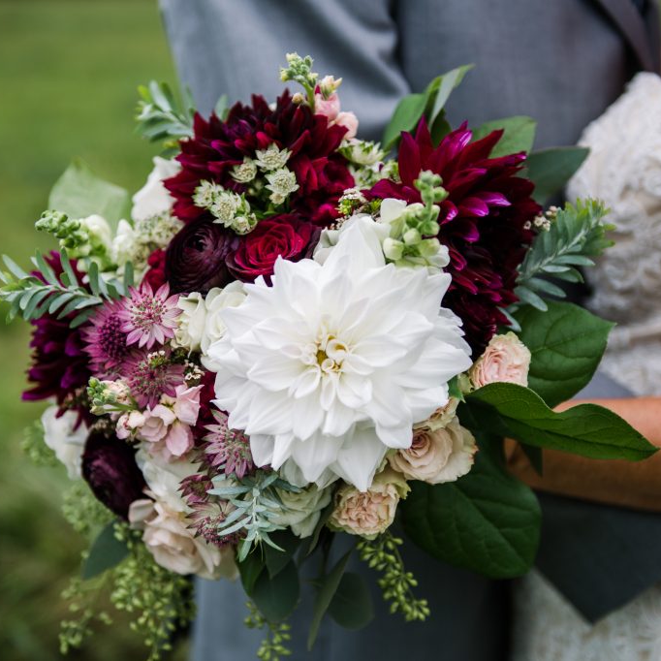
Tell me the distance from the viewpoint to the burgundy dahlia at (473, 219). (in centimeters) -> 62.8
How much greater is the camera distance to the spot at (226, 48) than to the spot at (226, 291)? (in centimeters) -> 12.2
Tell me how far into the scene the lace bodice at (658, 252) sits, measured from the camera. (in centimeters) -> 79.1
Is the spot at (378, 47) in excess of 45 centimeters from the lens? True or false? -> true
How much distance separates the camera from the spot at (373, 46)? (in centimeters) -> 76.7
